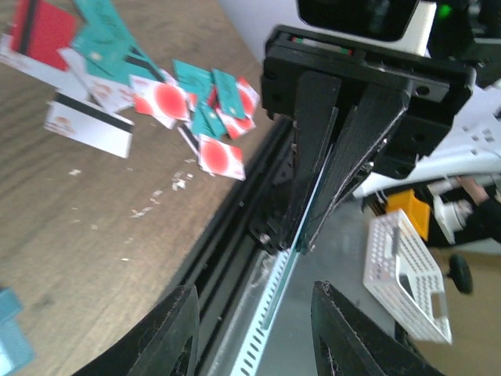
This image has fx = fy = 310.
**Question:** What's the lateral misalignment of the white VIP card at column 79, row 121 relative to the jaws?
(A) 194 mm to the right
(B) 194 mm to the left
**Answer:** B

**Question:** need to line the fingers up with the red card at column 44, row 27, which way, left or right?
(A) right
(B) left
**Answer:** B

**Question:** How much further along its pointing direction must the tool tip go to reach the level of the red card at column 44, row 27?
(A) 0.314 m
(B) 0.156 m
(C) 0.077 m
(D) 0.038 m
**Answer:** A

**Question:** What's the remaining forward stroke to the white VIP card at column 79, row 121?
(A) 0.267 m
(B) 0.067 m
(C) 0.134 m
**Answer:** A

